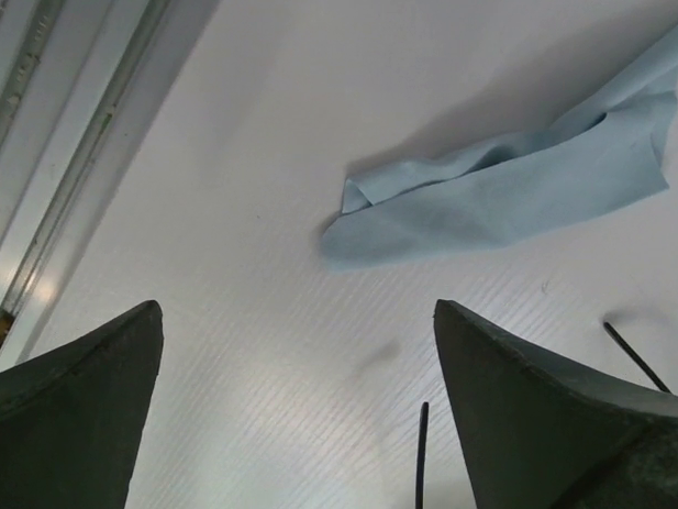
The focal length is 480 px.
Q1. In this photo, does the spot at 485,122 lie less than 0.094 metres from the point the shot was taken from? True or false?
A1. False

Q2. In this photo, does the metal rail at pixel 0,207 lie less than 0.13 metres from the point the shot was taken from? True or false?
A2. False

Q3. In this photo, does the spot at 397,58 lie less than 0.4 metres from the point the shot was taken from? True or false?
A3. True

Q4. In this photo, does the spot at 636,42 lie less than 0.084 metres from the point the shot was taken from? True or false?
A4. False

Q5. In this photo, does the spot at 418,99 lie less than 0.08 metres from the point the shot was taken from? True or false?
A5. False

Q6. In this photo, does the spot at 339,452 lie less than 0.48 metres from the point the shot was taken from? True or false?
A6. True

